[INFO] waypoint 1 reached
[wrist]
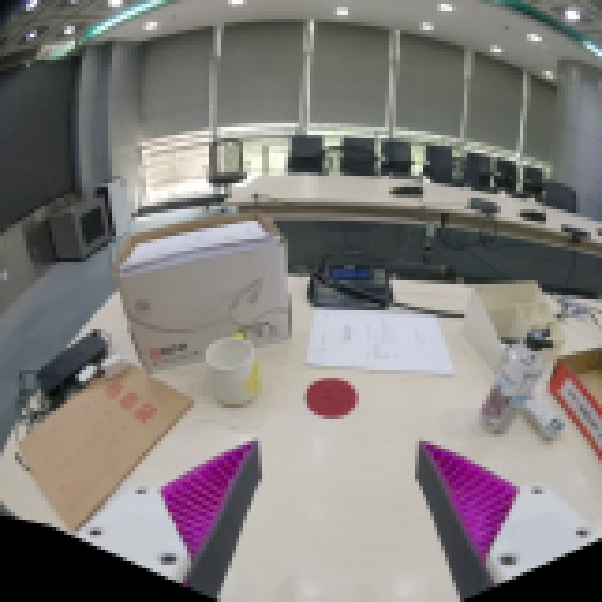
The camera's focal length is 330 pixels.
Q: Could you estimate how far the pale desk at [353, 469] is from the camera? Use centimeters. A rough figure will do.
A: 42 centimeters
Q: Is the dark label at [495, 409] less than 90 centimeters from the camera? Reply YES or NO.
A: YES
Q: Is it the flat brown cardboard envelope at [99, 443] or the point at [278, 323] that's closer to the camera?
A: the flat brown cardboard envelope at [99, 443]
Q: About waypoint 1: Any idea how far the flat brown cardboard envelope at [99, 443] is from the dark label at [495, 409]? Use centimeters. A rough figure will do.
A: 66 centimeters
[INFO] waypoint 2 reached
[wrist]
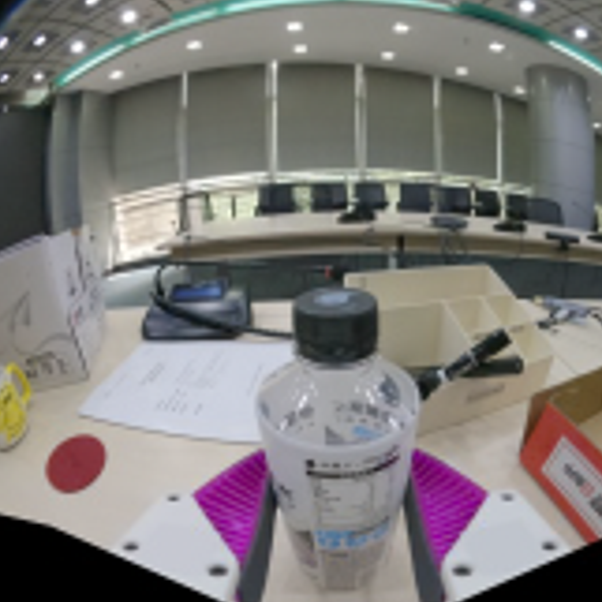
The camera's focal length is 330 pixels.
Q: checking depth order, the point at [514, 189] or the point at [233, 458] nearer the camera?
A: the point at [233, 458]
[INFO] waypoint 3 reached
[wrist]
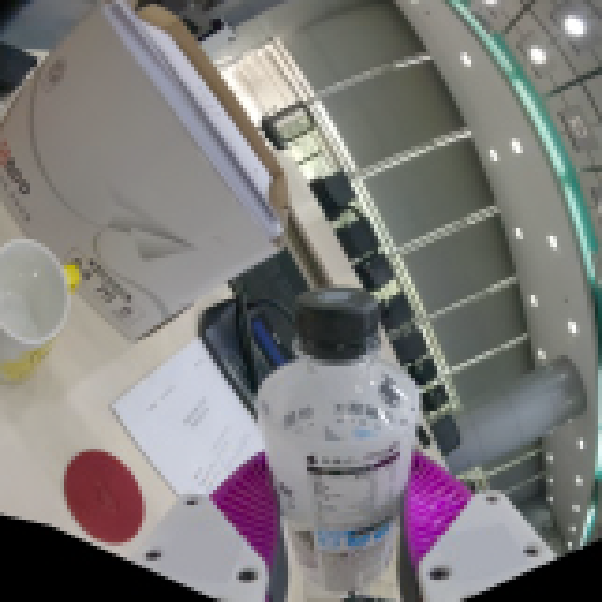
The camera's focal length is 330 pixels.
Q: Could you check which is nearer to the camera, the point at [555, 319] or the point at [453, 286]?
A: the point at [555, 319]
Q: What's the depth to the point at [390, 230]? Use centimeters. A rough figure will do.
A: 480 centimeters
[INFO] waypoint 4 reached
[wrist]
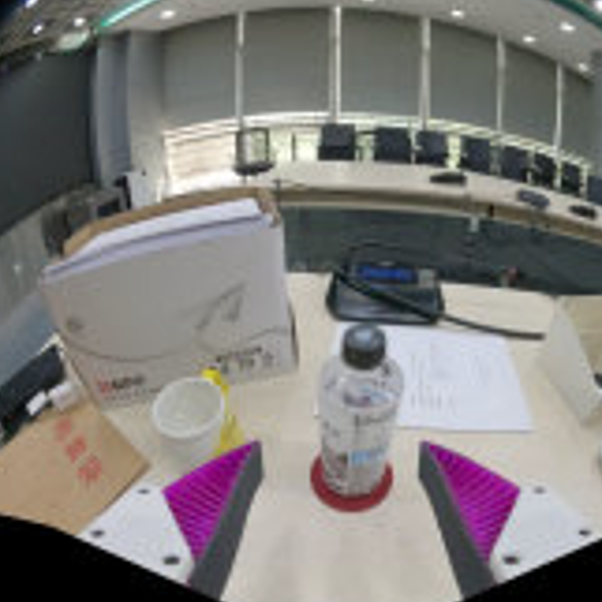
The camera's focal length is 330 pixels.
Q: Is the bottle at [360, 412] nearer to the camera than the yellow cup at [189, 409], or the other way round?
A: the bottle
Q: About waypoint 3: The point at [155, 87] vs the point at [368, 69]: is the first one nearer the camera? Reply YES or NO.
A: YES
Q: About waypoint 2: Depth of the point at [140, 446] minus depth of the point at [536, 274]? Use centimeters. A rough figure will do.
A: -135 centimeters
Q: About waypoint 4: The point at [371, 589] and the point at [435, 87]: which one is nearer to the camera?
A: the point at [371, 589]
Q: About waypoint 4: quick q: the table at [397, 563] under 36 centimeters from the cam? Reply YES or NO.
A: YES
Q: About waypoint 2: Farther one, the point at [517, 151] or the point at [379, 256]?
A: the point at [517, 151]
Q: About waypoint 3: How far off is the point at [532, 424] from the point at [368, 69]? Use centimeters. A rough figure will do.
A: 562 centimeters
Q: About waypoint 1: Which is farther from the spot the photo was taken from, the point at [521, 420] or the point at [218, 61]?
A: the point at [218, 61]
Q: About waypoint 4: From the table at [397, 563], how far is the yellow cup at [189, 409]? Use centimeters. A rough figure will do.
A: 28 centimeters
